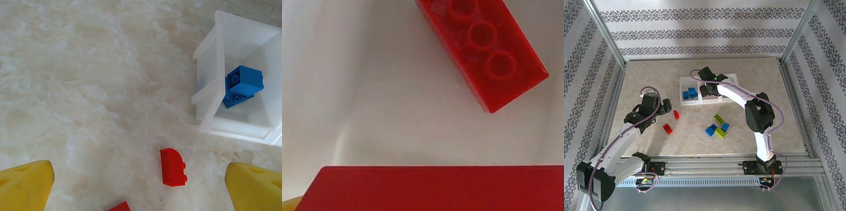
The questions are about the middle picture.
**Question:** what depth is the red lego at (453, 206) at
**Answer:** The depth is 2.7 inches.

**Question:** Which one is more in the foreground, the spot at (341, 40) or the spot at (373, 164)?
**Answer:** It's the spot at (341, 40).

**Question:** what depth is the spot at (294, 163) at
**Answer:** Its depth is about 4.7 inches.

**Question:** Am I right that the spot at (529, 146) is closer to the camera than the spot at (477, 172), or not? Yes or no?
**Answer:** No

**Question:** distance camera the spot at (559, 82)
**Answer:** It's roughly 6.8 inches from the lens.

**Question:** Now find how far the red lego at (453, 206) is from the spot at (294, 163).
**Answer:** They're about 2.7 inches apart.

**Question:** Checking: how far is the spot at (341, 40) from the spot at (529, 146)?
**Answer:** Close to 4.1 inches.

